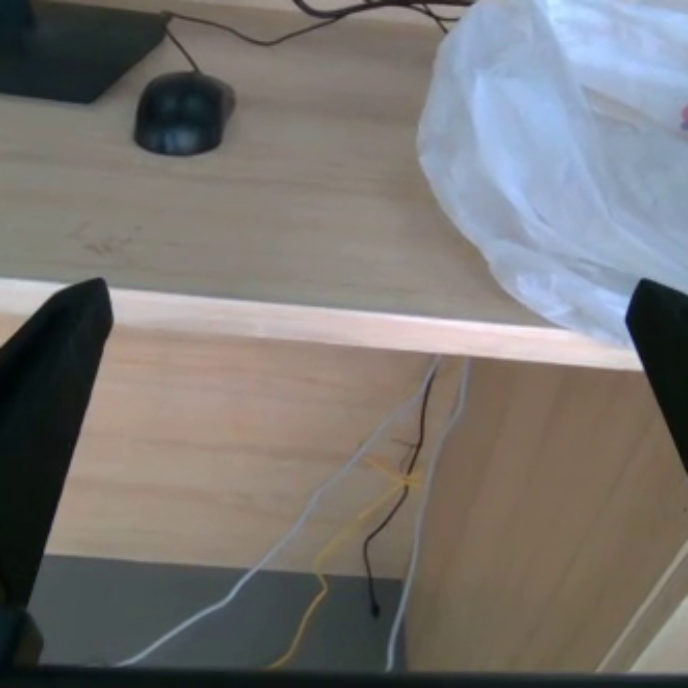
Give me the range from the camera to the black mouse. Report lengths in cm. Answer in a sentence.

It's about 39.7 centimetres away.

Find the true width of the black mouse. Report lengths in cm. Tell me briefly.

Maybe 5.6 centimetres.

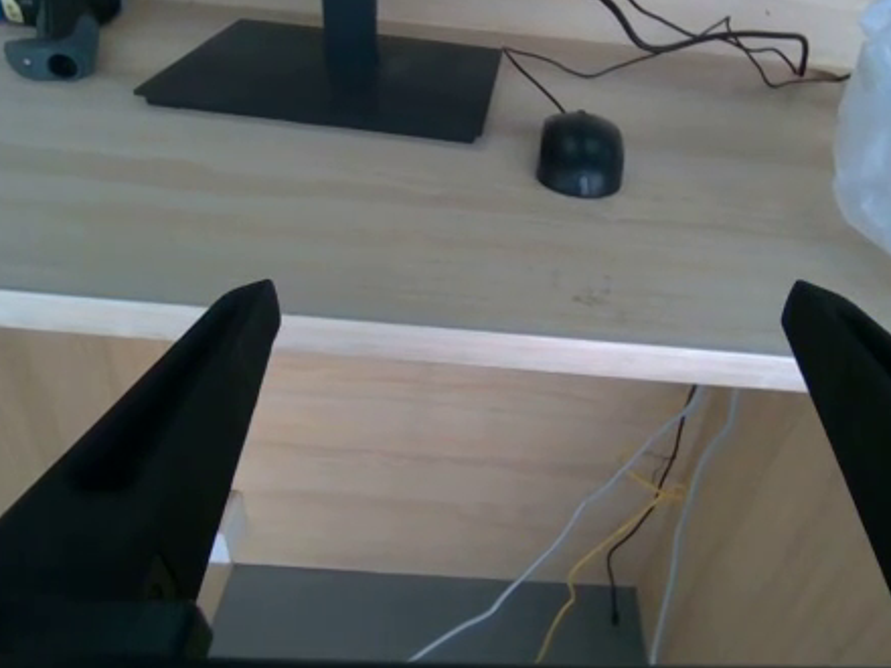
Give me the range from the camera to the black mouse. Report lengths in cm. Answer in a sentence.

It's about 39.0 centimetres away.

